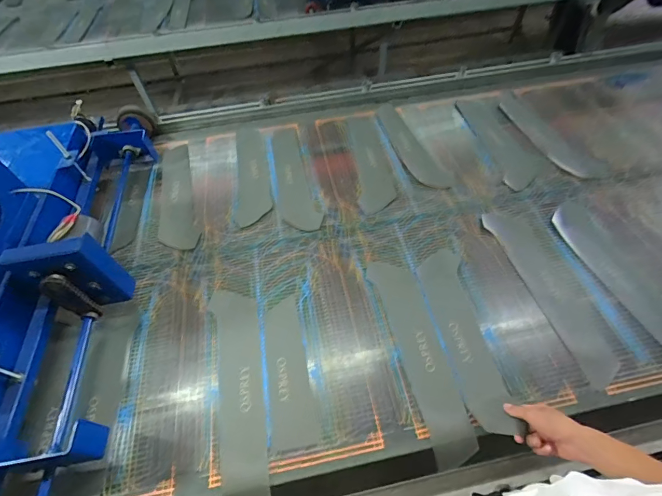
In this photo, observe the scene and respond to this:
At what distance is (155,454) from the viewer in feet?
2.162

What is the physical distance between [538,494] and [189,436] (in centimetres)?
59.0

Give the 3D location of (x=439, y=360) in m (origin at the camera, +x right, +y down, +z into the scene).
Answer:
(0.236, 0.244, 0.751)

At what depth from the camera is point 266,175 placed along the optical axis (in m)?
1.082

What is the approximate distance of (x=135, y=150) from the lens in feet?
3.654

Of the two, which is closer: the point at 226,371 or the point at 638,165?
the point at 226,371

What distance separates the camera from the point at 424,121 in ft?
4.402

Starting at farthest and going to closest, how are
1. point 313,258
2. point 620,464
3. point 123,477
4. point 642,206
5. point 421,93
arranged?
point 421,93
point 642,206
point 313,258
point 123,477
point 620,464

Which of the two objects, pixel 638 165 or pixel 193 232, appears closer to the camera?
pixel 193 232

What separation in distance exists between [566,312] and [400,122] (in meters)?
0.846

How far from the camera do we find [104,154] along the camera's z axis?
3.568 ft

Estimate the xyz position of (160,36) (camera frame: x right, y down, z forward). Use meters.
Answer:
(-0.866, -1.071, 1.755)

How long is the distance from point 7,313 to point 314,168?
2.657 feet

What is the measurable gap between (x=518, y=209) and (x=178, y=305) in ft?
3.269

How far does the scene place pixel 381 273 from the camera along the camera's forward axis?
88.6 cm

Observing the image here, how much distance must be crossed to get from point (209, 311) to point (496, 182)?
0.957m

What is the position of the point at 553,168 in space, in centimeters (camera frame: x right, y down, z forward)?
(77.2, -27.6, 120.1)

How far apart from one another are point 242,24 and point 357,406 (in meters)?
2.053

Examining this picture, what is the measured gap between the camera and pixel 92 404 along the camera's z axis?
0.709 m

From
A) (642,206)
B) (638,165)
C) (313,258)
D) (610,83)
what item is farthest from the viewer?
(610,83)

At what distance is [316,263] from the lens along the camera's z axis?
0.909m

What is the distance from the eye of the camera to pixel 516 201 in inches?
42.43

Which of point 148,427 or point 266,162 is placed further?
point 266,162
